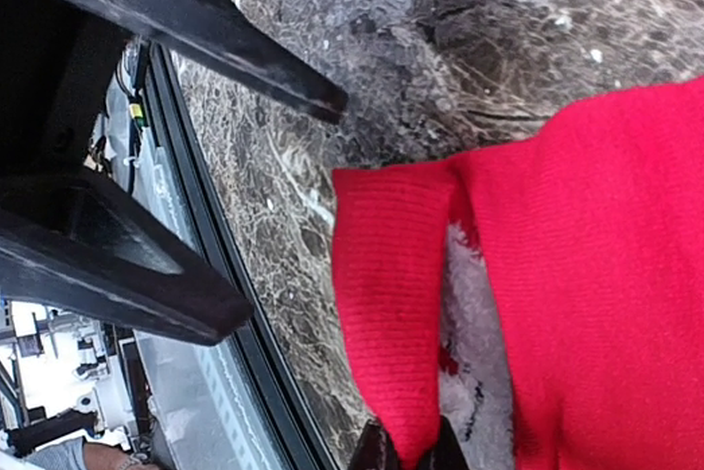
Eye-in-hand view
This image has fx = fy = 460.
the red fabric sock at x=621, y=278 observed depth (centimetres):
6.2
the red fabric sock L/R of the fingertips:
right
